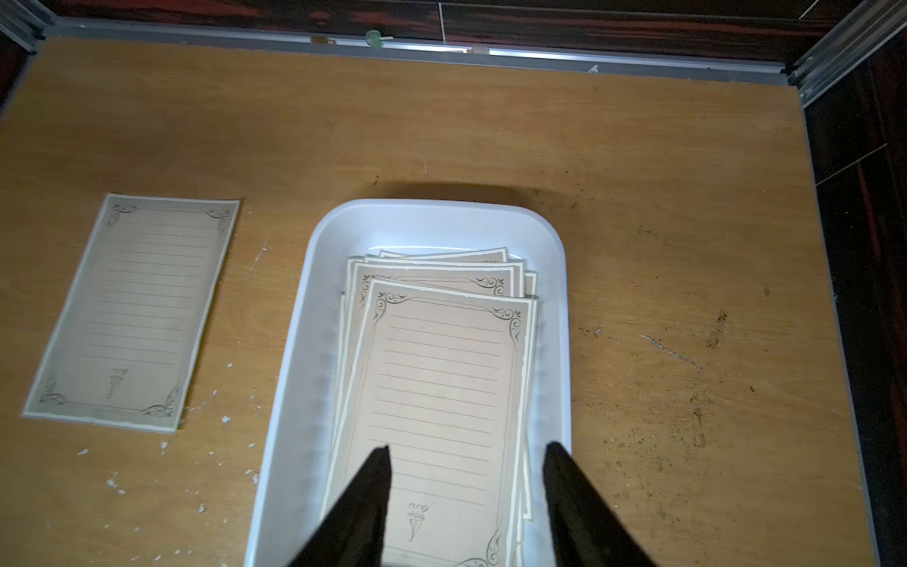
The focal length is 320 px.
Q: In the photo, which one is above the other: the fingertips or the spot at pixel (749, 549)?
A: The fingertips appear above the spot at pixel (749, 549) in the photo.
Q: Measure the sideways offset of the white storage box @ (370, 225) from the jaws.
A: Roughly 9.7 centimeters left for the white storage box @ (370, 225).
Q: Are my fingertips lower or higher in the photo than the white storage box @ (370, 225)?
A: In the photo, the fingertips appear lower than the white storage box @ (370, 225).
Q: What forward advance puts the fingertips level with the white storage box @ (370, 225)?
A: Estimated 26.2 centimeters.
